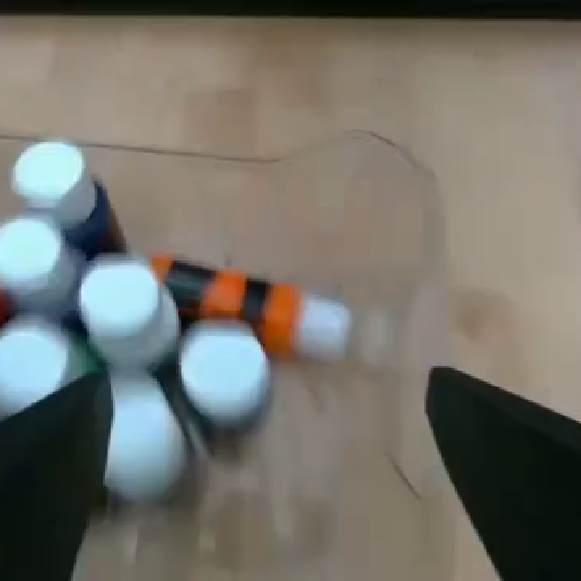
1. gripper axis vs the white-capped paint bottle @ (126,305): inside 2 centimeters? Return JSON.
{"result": false}
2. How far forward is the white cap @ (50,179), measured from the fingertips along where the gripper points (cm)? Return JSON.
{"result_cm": 9.7}
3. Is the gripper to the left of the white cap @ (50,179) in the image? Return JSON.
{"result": false}
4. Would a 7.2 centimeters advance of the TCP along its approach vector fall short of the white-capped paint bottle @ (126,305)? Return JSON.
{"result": false}
